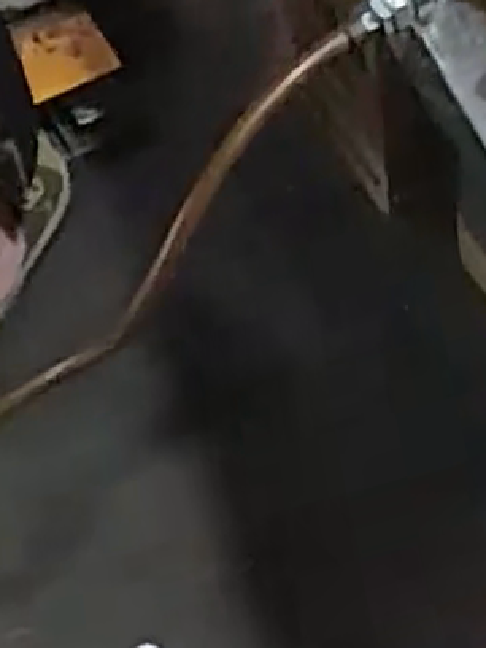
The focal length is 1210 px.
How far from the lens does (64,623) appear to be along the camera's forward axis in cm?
120.0

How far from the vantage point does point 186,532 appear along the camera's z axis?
47.18 inches

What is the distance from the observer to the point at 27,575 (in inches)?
47.23

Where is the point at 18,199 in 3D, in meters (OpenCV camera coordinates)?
(-0.251, -0.141, 1.374)

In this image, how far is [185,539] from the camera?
1196mm

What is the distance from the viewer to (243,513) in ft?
3.932

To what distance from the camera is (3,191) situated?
1365 millimetres

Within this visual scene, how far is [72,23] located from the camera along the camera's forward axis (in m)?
1.445

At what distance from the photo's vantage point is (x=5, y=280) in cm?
130.9

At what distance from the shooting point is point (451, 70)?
1.705 ft
